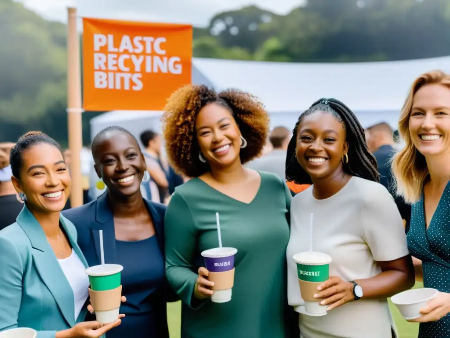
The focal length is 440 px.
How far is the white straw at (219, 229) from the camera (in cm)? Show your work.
Endpoints: (216, 212), (220, 247)
True size ≈ 19.0 cm
Size in the image = √((220 − 216)² + (247 − 212)²) = 35 px
Depth = focal length × true size ÷ size in the image = 440 × 19.0 ÷ 35 = 238.9 cm
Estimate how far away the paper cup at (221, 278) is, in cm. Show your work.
Endpoints: (219, 247), (219, 303)
True size ≈ 27.3 cm
Size in the image = 303 − 247 = 56 px
Depth = focal length × true size ÷ size in the image = 440 × 27.3 ÷ 56 = 214.5 cm
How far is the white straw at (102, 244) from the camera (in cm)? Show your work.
Endpoints: (100, 229), (103, 264)
True size ≈ 18.1 cm
Size in the image = √((103 − 100)² + (264 − 229)²) = 35 px
Depth = focal length × true size ÷ size in the image = 440 × 18.1 ÷ 35 = 227.5 cm
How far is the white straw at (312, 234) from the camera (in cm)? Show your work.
Endpoints: (311, 212), (311, 251)
True size ≈ 19.3 cm
Size in the image = 251 − 212 = 39 px
Depth = focal length × true size ÷ size in the image = 440 × 19.3 ÷ 39 = 217.7 cm
